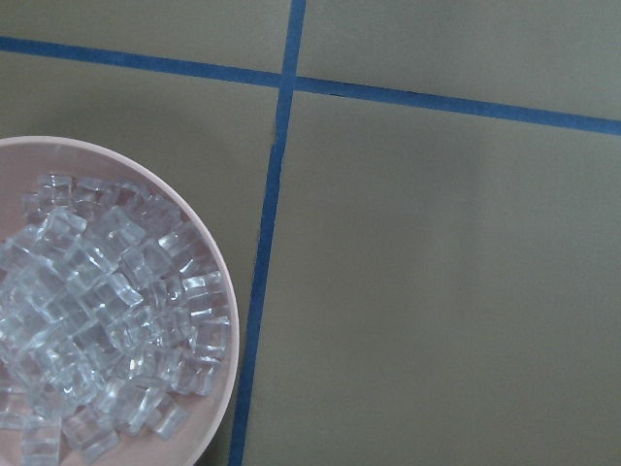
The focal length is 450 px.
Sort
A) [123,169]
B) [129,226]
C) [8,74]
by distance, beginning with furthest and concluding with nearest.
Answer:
[8,74], [129,226], [123,169]

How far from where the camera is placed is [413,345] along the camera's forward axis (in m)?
0.322

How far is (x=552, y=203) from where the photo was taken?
320mm

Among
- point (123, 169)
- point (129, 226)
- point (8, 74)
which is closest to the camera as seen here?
point (123, 169)

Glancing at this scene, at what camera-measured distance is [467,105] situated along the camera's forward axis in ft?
1.041

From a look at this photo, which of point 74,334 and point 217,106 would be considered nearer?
point 74,334

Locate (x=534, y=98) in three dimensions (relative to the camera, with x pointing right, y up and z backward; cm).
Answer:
(15.8, 9.4, -31.8)

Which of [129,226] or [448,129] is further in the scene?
[448,129]

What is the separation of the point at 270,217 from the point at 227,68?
0.359 ft

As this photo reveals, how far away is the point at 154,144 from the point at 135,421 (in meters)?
0.183

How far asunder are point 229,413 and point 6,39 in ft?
1.015

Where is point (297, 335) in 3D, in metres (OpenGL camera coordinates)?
(-0.010, -0.074, -0.321)

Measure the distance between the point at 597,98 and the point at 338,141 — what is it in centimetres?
18.7

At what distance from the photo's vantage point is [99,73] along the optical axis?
0.316 metres

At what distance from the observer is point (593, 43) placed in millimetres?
316

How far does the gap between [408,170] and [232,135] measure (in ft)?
0.416

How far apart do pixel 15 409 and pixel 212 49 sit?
26.5cm

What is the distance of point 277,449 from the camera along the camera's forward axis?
0.323 m

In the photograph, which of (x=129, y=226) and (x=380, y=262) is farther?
(x=380, y=262)

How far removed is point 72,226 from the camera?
26.8 centimetres

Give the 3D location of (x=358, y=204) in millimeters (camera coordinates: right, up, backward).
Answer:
(33, 19, -319)

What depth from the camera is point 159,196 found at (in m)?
0.264

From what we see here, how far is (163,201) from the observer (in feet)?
0.871
